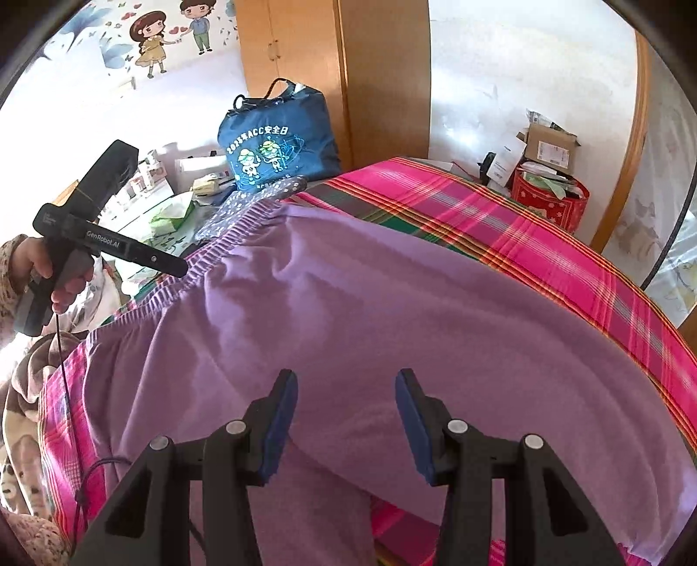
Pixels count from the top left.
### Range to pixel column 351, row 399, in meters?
0.158 meters.

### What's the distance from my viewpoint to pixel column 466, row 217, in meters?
0.295 meters.

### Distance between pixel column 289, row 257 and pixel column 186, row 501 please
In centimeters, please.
21.8 centimeters.

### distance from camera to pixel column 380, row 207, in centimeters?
31.5 centimeters.

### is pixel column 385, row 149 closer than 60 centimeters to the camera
No.

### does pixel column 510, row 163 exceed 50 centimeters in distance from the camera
Yes.

